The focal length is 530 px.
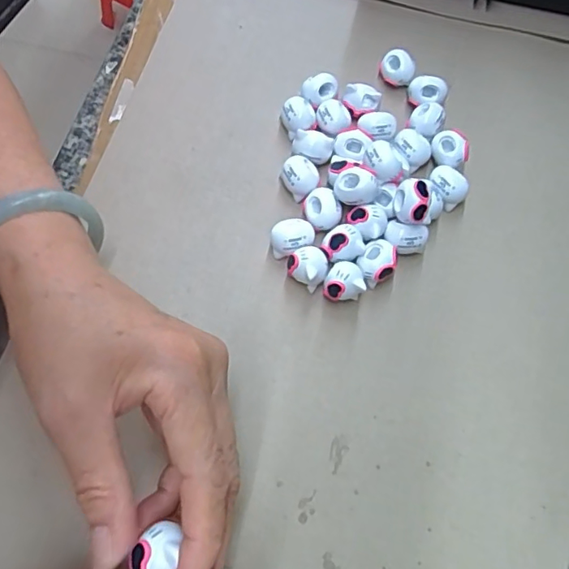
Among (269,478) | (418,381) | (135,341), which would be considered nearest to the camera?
(135,341)

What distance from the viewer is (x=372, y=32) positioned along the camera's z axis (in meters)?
0.40

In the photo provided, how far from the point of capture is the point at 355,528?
0.899ft

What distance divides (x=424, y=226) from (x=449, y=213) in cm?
3.7

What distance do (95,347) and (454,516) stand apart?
19.9 cm

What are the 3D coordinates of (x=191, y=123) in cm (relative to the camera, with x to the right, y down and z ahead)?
(-6.3, -11.0, 35.2)

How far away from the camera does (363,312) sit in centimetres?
31.7

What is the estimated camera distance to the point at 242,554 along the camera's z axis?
0.27 metres

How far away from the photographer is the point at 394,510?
0.28 metres

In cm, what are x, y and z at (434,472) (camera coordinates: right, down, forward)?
(7.7, 9.6, 28.9)

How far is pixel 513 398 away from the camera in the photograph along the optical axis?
31.0 cm

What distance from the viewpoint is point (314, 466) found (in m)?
0.28

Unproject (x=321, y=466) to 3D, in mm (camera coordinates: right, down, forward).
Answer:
(18, 91, 282)

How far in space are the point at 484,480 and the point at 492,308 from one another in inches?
3.86

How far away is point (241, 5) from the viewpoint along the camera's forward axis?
0.39 metres

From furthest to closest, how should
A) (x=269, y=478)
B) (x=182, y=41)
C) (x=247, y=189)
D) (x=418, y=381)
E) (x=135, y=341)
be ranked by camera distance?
(x=182, y=41) → (x=247, y=189) → (x=418, y=381) → (x=269, y=478) → (x=135, y=341)

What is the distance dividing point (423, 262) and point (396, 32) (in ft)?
0.64

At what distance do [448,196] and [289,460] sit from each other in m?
0.18

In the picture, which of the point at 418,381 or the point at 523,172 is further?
the point at 523,172

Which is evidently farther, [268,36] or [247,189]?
[268,36]

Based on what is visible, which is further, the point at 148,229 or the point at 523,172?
the point at 523,172

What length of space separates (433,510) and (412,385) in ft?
0.20

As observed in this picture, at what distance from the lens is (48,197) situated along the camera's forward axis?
24.5cm
